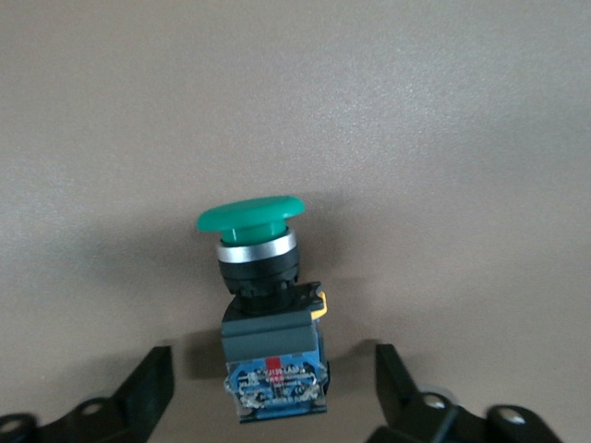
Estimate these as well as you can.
pre-approach TCP alignment for the button near [262, 295] (cm) = left: 0.2, up: 3.8
